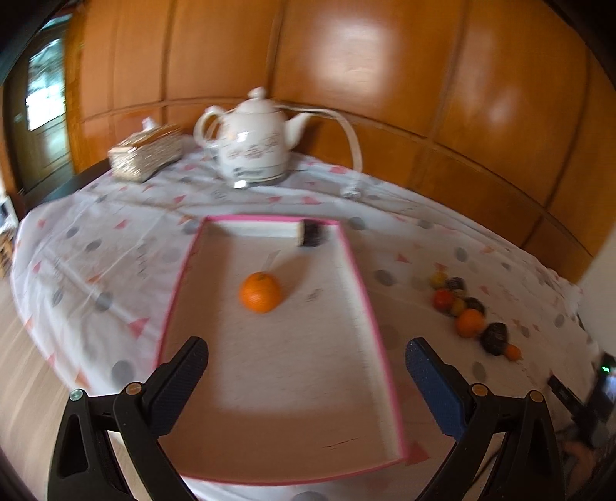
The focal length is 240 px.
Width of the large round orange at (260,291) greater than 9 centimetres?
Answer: no
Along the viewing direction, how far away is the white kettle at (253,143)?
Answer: Depth: 37.6 centimetres.
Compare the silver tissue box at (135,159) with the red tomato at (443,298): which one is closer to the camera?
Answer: The red tomato is nearer.
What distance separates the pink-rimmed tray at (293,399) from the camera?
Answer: About 17.5 centimetres from the camera.
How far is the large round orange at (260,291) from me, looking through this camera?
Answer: Approximately 21.6 centimetres.
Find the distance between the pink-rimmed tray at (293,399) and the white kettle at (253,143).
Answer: It's about 39.7 centimetres.
